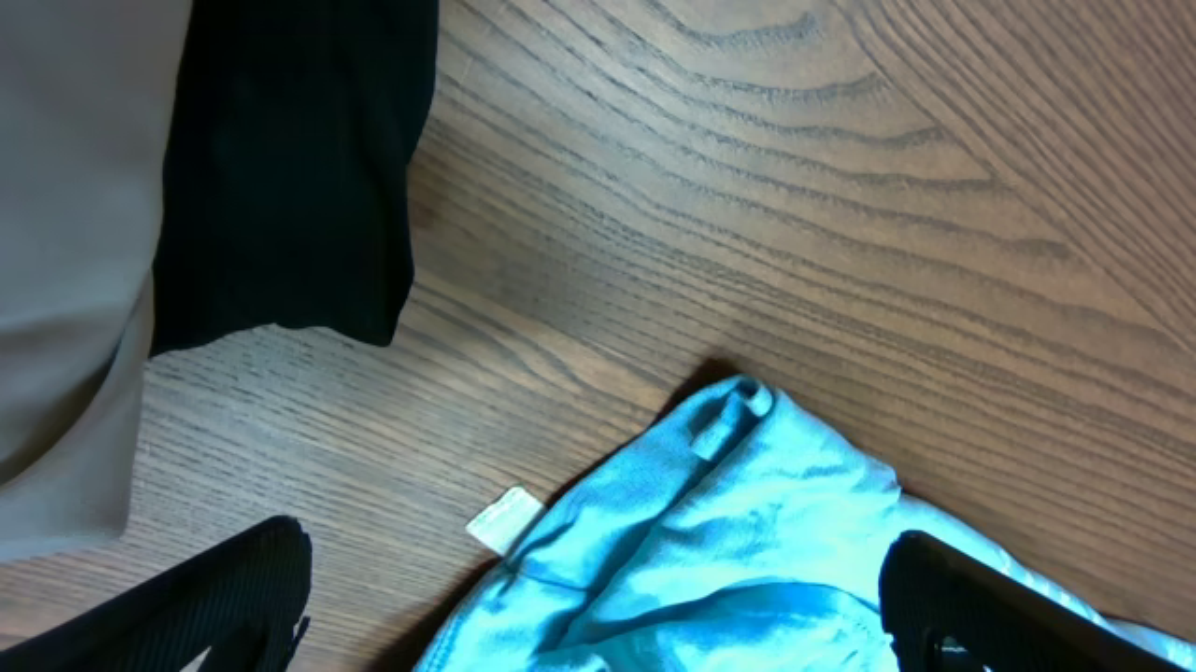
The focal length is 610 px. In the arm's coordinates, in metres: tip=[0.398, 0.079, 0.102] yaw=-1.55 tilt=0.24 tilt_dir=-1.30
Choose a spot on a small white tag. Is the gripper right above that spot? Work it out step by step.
Small white tag: at (509, 516)
Going straight down, the gripper lands at: (517, 311)
Offset right in the picture ≈ -0.007 m
Offset up in the picture ≈ -0.081 m
Picture right, in the arm's axes = (cos(yaw), sin(yaw)) = (cos(-1.55), sin(-1.55)) = (0.021, -1.000)
Picture up, in the arm's axes = (-sin(yaw), cos(yaw)) = (1.000, 0.021)
Move = offset right × picture right + offset up × picture up = -0.007 × (0.021, -1.000) + (-0.081) × (1.000, 0.021) = (-0.081, 0.005) m
Goal = tip + move = (0.398, 0.079) + (-0.081, 0.005) = (0.317, 0.084) m
Distance to move = √((-0.081)² + 0.005²) = 0.081 m
Lined up (within 0.02 m)? 0.081 ≥ 0.02, so no
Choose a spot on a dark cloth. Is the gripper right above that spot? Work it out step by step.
Dark cloth: at (305, 71)
Going straight down, the gripper lands at: (517, 311)
Offset right in the picture ≈ -0.040 m
Offset up in the picture ≈ 0.069 m
Picture right, in the arm's axes = (cos(yaw), sin(yaw)) = (cos(-1.55), sin(-1.55)) = (0.021, -1.000)
Picture up, in the arm's axes = (-sin(yaw), cos(yaw)) = (1.000, 0.021)
Move = offset right × picture right + offset up × picture up = -0.040 × (0.021, -1.000) + 0.069 × (1.000, 0.021) = (0.068, 0.041) m
Goal = tip + move = (0.398, 0.079) + (0.068, 0.041) = (0.466, 0.120) m
Distance to move = √(0.068² + 0.041²) = 0.079 m
Lined up (within 0.02 m)? 0.079 ≥ 0.02, so no
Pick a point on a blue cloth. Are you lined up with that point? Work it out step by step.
Blue cloth: at (696, 566)
Going straight down, the gripper lands at: (517, 311)
Offset right in the picture ≈ 0.056 m
Offset up in the picture ≈ -0.090 m
Picture right, in the arm's axes = (cos(yaw), sin(yaw)) = (cos(-1.55), sin(-1.55)) = (0.021, -1.000)
Picture up, in the arm's axes = (-sin(yaw), cos(yaw)) = (1.000, 0.021)
Move = offset right × picture right + offset up × picture up = 0.056 × (0.021, -1.000) + (-0.090) × (1.000, 0.021) = (-0.089, -0.058) m
Goal = tip + move = (0.398, 0.079) + (-0.089, -0.058) = (0.309, 0.021) m
Distance to move = √((-0.089)² + (-0.058)²) = 0.106 m
Lined up (within 0.02 m)? 0.106 ≥ 0.02, so no
